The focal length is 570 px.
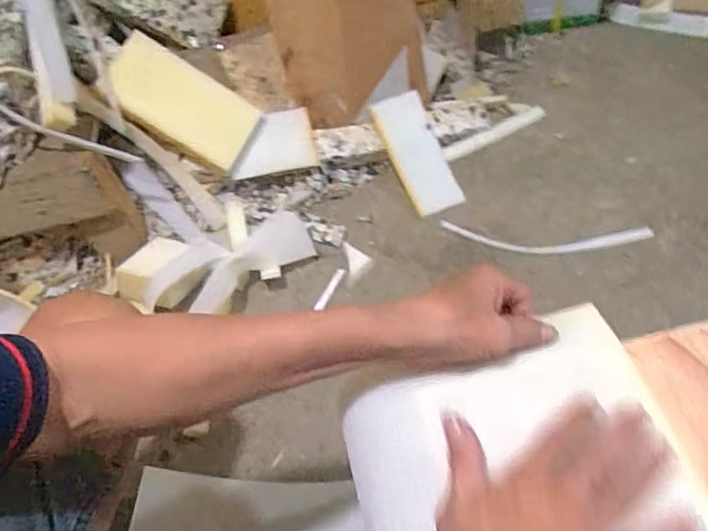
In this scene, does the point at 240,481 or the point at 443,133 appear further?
the point at 443,133

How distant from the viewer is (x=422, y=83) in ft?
3.551

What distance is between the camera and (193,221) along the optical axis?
0.970 metres

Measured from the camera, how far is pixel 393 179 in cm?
102.6

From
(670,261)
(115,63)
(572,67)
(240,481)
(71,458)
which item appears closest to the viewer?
(71,458)

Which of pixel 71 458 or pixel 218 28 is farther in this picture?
pixel 218 28

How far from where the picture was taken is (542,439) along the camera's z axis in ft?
1.184

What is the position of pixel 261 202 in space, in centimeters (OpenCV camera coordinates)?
(-16.4, -11.2, 100.9)

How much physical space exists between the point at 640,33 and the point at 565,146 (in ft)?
1.508

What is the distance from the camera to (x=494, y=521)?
0.305 metres

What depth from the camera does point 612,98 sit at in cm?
114.0

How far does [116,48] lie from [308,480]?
74.9 cm

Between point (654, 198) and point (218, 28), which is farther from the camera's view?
point (218, 28)

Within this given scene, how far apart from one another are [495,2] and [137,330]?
1051 mm

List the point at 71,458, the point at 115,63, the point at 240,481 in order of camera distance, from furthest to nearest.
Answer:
the point at 115,63 > the point at 240,481 > the point at 71,458

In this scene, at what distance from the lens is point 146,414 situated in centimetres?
34.9

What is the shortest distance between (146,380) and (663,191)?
35.14 inches

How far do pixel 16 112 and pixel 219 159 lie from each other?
1.080 feet

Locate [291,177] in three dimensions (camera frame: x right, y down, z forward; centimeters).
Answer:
(-11.3, -15.7, 101.8)

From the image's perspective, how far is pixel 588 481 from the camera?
33.9 cm

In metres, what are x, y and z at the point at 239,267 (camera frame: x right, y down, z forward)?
(-0.175, 0.004, 0.868)

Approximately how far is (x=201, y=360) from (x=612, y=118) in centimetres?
100.3

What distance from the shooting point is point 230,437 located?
768mm
